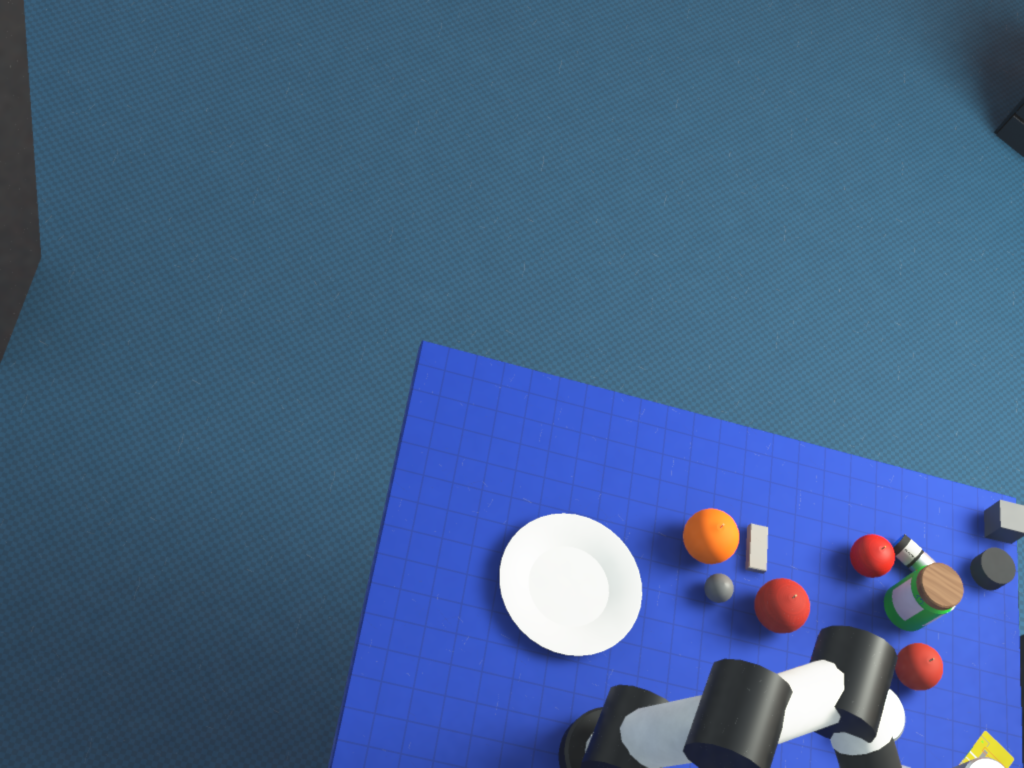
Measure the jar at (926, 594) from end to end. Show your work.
True span ≈ 11.4 cm
Edges: (890, 619), (957, 574)
Span in pixels = sqrt((957 - 890)^2 + (619 - 574)^2) = 81 px
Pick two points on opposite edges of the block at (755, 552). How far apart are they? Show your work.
True span ≈ 6.6 cm
Edges: (755, 571), (757, 525)
Span in pixels = sqrt((757 - 755)^2 + (571 - 525)^2) = 46 px
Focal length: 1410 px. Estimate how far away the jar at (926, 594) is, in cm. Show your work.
Distance from the camera = focal length * true span / span in pixels = 1410 * 11.4 / 81 = 198.4 cm
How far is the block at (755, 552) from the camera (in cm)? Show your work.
Distance from the camera = focal length * true span / span in pixels = 1410 * 6.6 / 46 = 202.3 cm
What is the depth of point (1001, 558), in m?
2.049
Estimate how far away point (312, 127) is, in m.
2.976
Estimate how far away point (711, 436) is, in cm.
205.4
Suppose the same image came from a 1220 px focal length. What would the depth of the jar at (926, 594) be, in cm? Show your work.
Distance from the camera = focal length * true span / span in pixels = 1220 * 11.4 / 81 = 171.7 cm
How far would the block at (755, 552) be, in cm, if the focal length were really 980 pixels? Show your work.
Distance from the camera = focal length * true span / span in pixels = 980 * 6.6 / 46 = 140.6 cm
